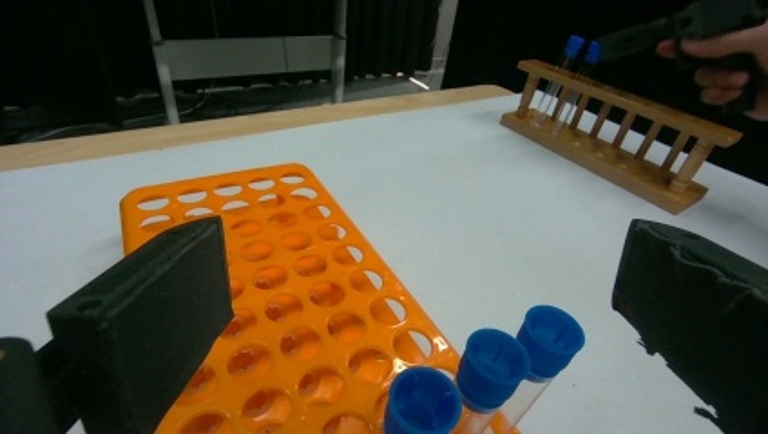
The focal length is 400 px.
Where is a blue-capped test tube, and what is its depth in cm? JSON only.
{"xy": [575, 44], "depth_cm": 44.9}
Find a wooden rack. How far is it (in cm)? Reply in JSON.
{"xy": [667, 187], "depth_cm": 41.3}
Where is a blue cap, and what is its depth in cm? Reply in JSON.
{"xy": [551, 335], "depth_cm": 11.3}
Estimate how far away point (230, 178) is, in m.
0.27
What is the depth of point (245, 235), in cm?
22.8
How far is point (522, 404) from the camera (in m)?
0.12
